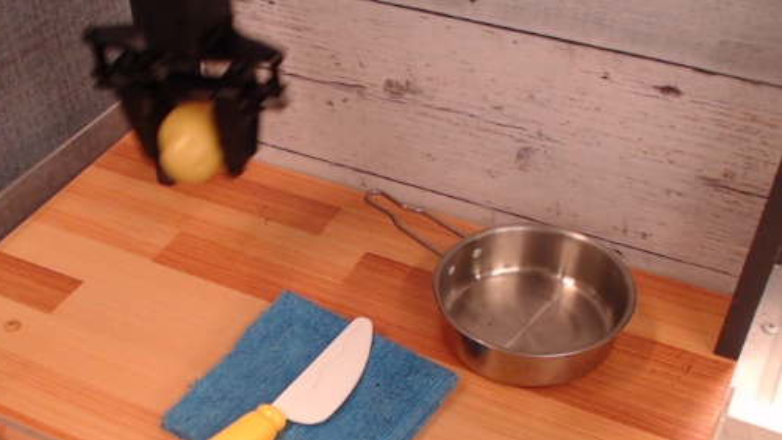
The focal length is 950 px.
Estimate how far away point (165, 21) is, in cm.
43.6
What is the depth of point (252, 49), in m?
0.448
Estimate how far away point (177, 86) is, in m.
0.468
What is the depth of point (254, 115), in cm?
46.9
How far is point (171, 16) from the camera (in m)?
0.433
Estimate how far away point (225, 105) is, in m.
0.456
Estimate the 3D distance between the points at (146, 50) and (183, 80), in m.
0.023
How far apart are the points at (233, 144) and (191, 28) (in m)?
0.060
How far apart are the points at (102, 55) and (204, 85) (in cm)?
5.5
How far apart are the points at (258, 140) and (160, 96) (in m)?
0.054
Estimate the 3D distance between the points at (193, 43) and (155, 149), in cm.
7.0
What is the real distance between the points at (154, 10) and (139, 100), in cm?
5.0
